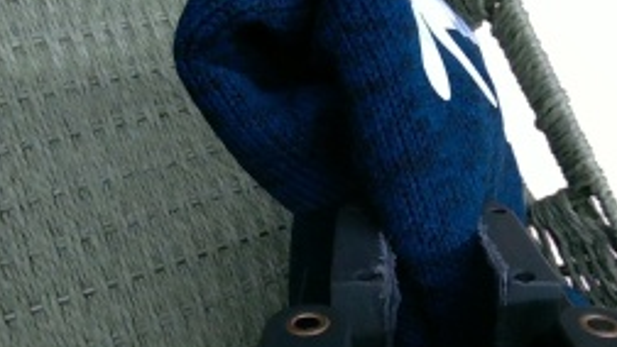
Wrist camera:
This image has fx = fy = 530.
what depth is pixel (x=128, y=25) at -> 0.298 m
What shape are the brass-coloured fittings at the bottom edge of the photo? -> round, like rings
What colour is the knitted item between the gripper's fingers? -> dark blue
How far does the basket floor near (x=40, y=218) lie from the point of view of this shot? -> 0.260 m
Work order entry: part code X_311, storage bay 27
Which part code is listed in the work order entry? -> X_311
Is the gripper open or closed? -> open
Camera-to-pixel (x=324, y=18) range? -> 0.095 m
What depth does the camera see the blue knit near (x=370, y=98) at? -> 0.091 m
